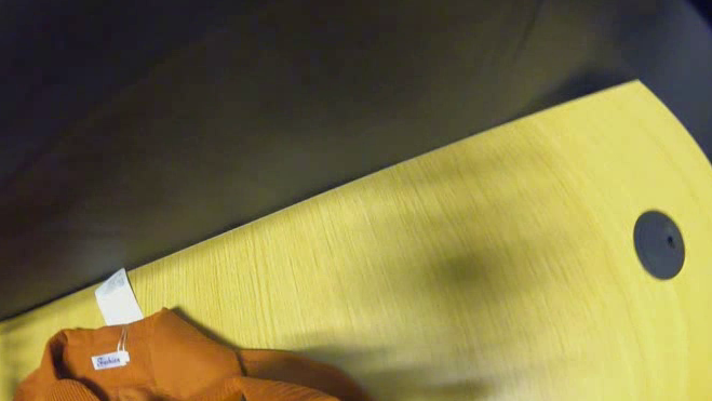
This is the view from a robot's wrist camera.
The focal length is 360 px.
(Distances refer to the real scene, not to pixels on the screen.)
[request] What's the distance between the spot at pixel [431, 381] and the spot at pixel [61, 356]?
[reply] My estimate is 348 mm.
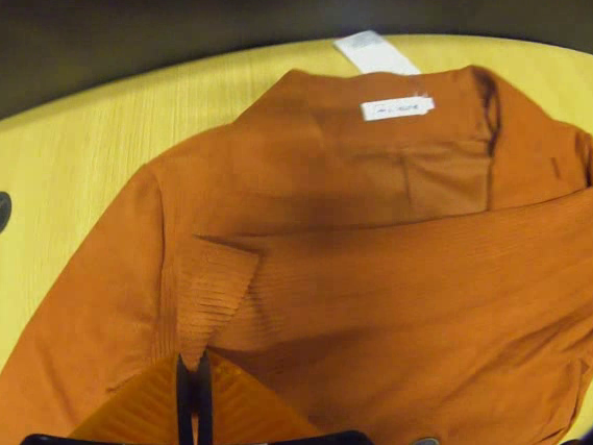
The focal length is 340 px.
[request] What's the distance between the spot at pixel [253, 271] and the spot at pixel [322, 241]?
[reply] My estimate is 48 mm.
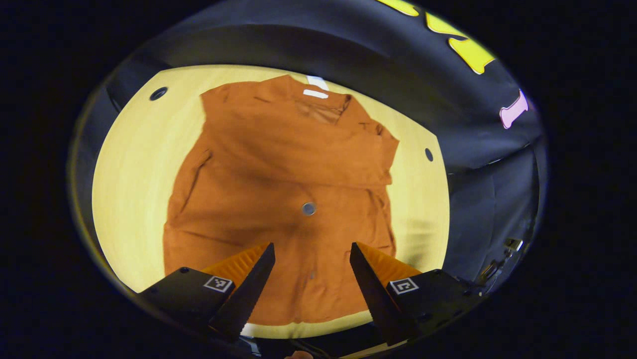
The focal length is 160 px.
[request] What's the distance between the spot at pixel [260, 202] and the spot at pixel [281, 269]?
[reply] My estimate is 126 mm.
